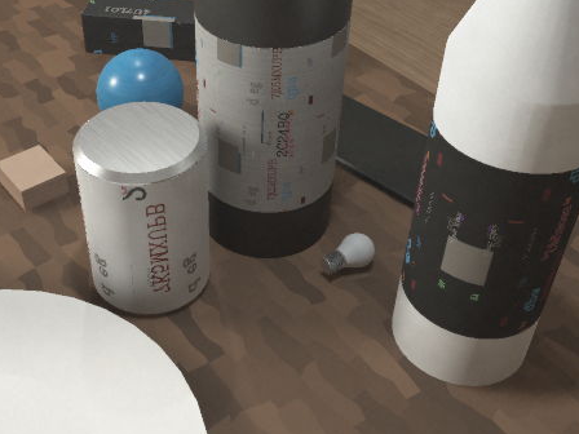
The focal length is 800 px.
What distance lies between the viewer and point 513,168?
0.356 m

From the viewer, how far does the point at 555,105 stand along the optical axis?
1.091 feet

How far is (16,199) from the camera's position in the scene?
549mm

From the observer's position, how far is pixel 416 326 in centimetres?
44.7

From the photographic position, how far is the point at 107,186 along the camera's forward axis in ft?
1.345

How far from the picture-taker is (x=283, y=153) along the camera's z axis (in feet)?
1.523

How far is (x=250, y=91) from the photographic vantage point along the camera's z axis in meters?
0.436

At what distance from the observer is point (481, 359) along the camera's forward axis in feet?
1.448
